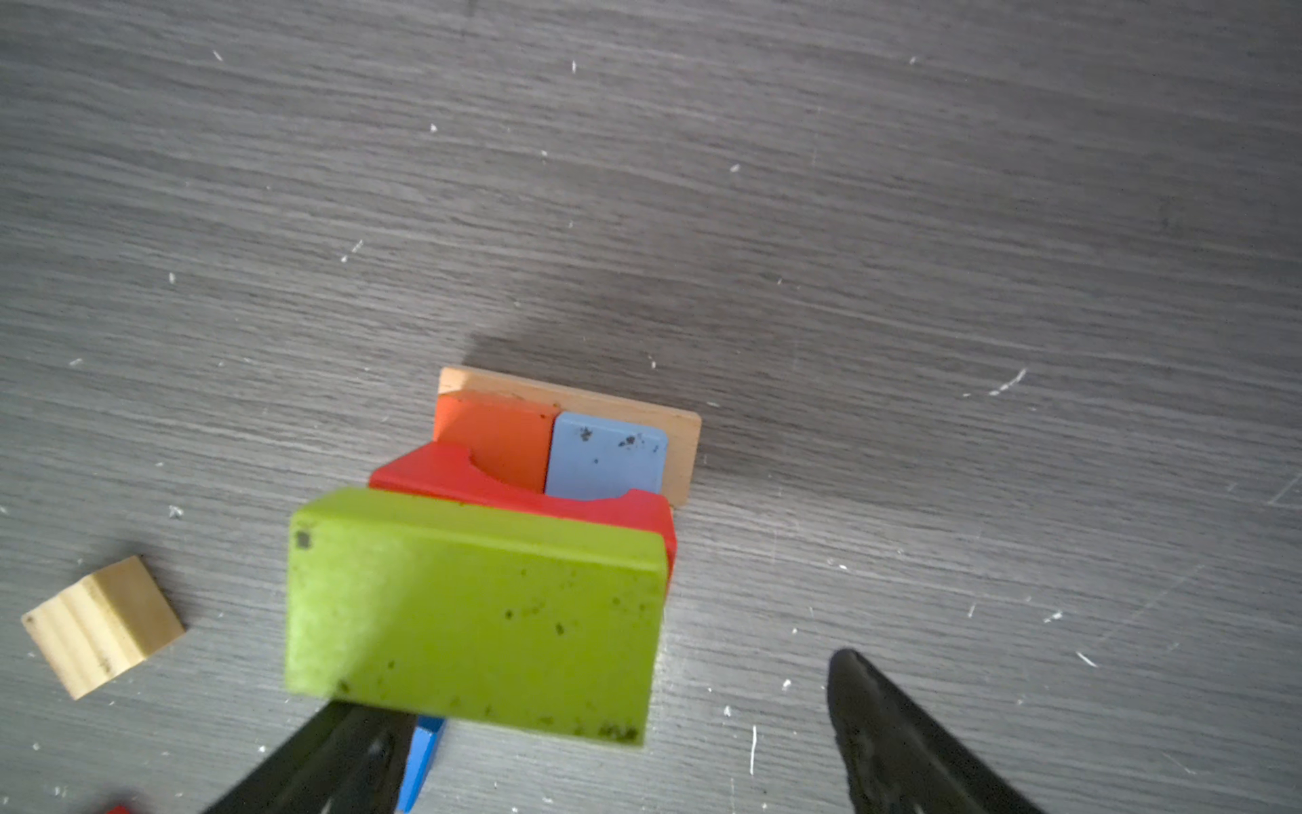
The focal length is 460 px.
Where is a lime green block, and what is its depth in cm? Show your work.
Location: (463, 612)
Opposite edges: (288, 585), (657, 640)
Size in pixels = √((657 − 288)² + (640 − 585)²) = 373 px
Real size ≈ 5.8 cm
Distance from the camera = focal length × real size ÷ size in pixels = 460 × 5.8 ÷ 373 = 7.2 cm
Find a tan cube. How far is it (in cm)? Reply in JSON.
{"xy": [106, 623], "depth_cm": 14.5}
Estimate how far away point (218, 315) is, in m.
0.144
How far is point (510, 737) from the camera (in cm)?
15.8
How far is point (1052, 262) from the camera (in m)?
0.129
